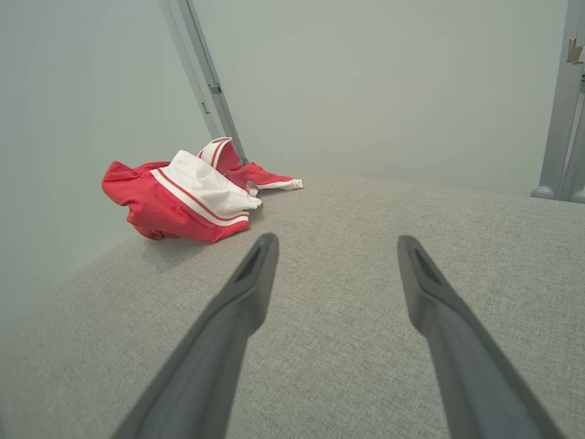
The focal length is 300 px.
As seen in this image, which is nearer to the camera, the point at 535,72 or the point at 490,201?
the point at 490,201

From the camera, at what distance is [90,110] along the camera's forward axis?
0.80m

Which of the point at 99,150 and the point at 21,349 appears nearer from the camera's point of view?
the point at 21,349

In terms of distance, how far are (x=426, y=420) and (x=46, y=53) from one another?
0.97 meters

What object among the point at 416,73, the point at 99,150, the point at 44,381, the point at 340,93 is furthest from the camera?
the point at 99,150

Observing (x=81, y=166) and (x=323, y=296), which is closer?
(x=323, y=296)

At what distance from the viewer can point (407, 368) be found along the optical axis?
0.628ft

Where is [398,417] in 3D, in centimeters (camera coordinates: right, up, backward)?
(6.3, -11.8, -17.1)

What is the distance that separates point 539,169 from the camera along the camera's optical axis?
53.1 centimetres

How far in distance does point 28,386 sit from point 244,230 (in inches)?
10.40

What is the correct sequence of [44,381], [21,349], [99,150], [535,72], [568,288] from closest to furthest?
1. [568,288]
2. [44,381]
3. [21,349]
4. [535,72]
5. [99,150]

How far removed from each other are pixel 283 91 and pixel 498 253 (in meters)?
0.77

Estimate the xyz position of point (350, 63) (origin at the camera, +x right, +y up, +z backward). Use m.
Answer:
(0.137, 0.368, -0.695)

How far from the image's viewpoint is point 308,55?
2.499 feet

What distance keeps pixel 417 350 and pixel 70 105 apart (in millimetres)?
914

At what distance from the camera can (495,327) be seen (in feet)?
0.64

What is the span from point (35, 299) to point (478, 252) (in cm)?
98.0

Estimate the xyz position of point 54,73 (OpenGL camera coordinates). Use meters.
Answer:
(-0.546, 0.337, -0.731)

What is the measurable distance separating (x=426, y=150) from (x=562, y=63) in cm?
28.5

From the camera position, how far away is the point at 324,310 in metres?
0.25

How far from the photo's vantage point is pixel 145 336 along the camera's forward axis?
0.30 metres

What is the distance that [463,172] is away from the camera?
0.63 m

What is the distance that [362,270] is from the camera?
0.917 ft
